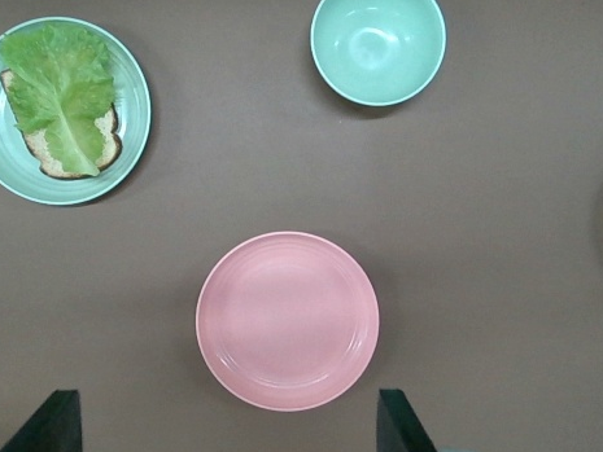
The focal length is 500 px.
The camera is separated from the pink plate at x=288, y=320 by 22 in.
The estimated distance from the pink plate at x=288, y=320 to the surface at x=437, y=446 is 9 in.
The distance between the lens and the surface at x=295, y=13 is 21 in.
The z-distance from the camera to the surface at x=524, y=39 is 22 in.
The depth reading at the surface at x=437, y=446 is 23 in.
